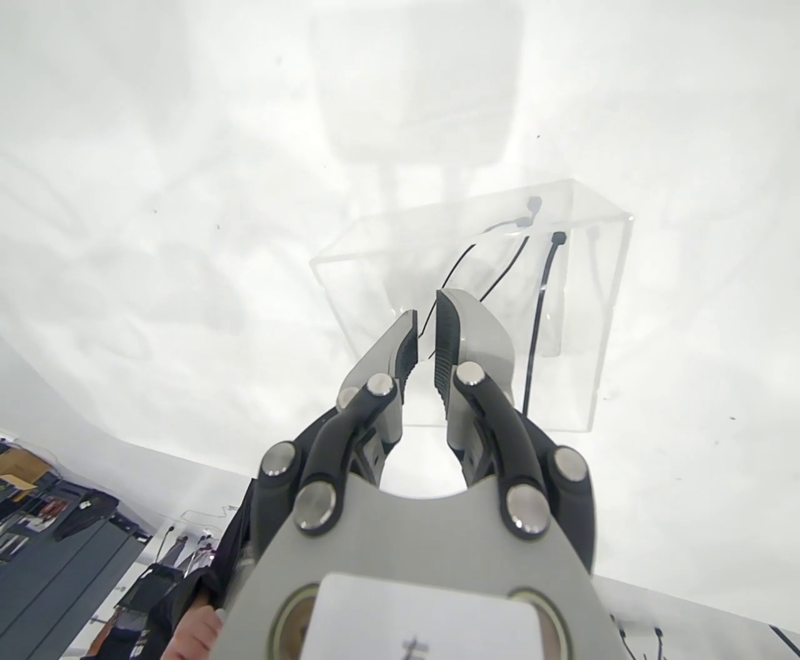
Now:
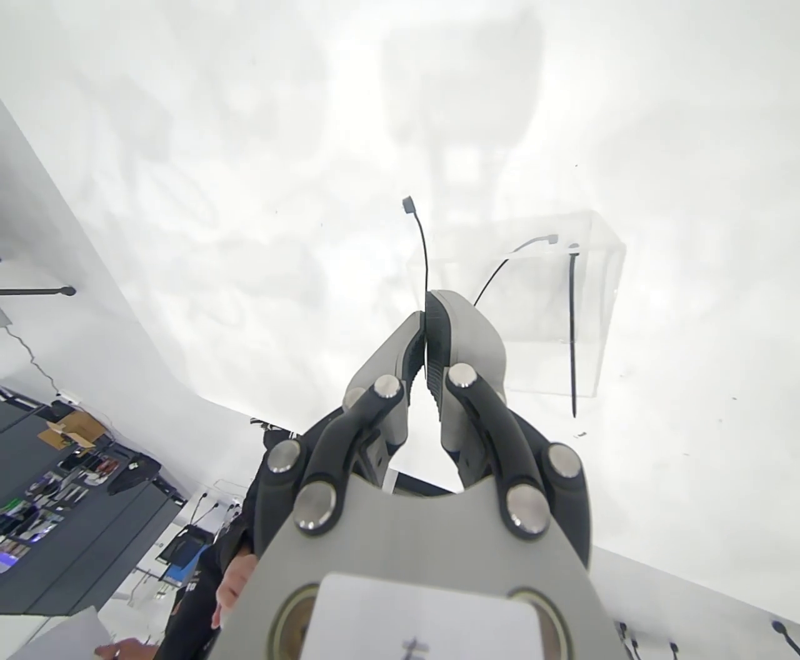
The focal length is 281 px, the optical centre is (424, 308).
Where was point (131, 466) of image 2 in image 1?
[82, 505]
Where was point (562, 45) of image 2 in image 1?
out of view
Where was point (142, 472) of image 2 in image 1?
[96, 510]
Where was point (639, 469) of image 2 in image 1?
[628, 494]
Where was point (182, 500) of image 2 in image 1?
[146, 536]
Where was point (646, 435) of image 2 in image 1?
[636, 460]
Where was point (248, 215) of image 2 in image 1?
[121, 218]
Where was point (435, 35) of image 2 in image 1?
out of view
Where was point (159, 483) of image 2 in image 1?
[118, 520]
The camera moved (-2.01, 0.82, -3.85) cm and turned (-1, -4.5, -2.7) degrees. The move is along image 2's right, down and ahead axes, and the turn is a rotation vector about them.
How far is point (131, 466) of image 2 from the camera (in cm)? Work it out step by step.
Match in image 1: (82, 505)
Lens distortion: small
Corrected for the turn = (82, 505) rotated by (1, 4.5, 2.7) degrees = (128, 467)
Parallax in x = 128 - 131 = -3 px, too small to triangulate
Depth by eye ≈ 344.6 cm
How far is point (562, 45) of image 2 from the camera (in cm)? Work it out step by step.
Match in image 1: out of view, so can't triangulate
Depth by eye ≈ 11.0 cm
